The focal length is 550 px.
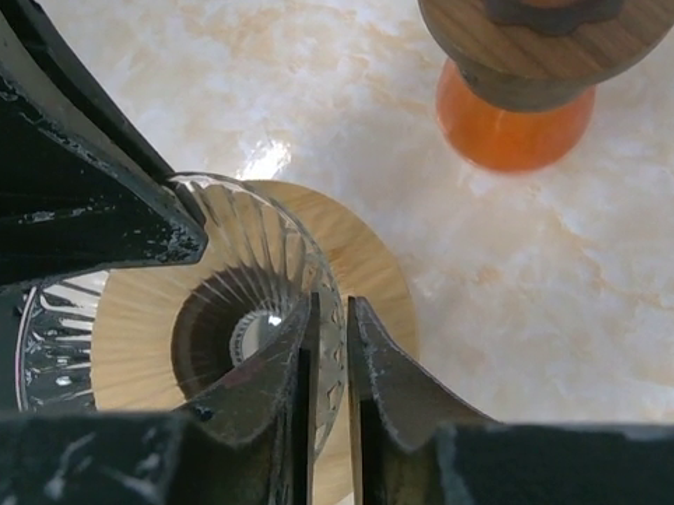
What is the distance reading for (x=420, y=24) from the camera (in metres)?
0.35

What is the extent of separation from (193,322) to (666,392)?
0.824 feet

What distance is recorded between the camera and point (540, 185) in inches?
12.54

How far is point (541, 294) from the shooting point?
31.0 centimetres

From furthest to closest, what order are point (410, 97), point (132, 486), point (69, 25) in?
point (69, 25) > point (410, 97) > point (132, 486)

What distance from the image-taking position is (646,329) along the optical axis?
11.65 inches

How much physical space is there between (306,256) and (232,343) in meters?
0.05

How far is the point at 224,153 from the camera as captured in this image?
1.191 feet

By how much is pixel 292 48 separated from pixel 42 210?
270 mm

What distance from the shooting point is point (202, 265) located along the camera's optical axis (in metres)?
0.19

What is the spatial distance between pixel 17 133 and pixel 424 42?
0.28 metres

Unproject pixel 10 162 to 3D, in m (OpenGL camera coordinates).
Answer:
(-0.070, 0.019, -0.118)

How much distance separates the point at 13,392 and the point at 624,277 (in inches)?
15.20

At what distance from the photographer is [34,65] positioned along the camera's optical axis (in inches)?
4.32

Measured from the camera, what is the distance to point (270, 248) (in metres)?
0.18

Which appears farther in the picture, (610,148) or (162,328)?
(610,148)

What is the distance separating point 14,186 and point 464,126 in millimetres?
239

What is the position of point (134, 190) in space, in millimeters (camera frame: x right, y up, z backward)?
(-50, 15, -137)

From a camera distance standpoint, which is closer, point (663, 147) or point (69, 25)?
point (663, 147)

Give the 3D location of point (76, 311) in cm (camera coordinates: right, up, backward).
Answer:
(-8.6, -1.9, -18.1)

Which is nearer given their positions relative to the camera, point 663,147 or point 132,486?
point 132,486

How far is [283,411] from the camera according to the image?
0.08m

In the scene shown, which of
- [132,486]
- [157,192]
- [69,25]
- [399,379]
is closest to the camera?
[132,486]
